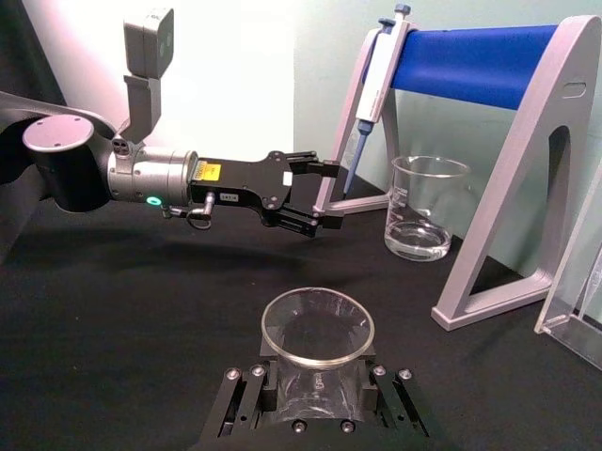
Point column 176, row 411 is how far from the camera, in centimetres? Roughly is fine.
27cm or so.
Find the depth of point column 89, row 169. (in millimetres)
Approximately 341mm.
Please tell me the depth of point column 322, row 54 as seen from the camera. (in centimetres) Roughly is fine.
Somewhere near 83cm.
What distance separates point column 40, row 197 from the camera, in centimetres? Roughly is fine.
Estimated at 62cm.
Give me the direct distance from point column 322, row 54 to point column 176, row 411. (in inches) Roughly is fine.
31in or so.
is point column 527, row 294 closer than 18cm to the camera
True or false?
false
